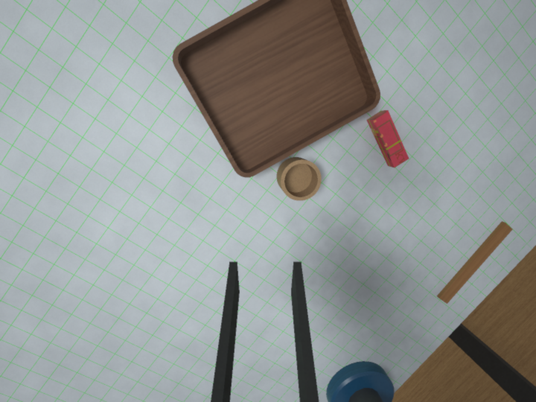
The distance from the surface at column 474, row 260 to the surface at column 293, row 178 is 265 millimetres.
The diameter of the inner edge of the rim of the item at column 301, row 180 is 34 millimetres.
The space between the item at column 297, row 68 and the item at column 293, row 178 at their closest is 6 millimetres.
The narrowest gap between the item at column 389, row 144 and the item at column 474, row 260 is 168 millimetres.
